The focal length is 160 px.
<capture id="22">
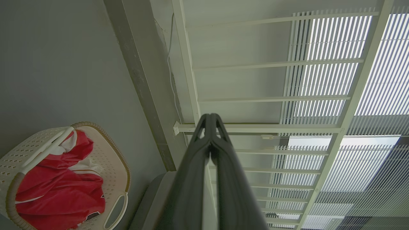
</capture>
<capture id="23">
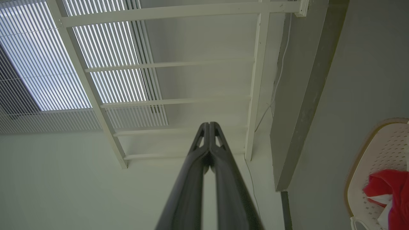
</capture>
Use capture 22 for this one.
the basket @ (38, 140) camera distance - 28.1cm
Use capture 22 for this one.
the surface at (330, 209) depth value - 132.6cm
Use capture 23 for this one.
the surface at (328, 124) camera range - 61.9cm
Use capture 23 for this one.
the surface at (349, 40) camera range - 49.1cm
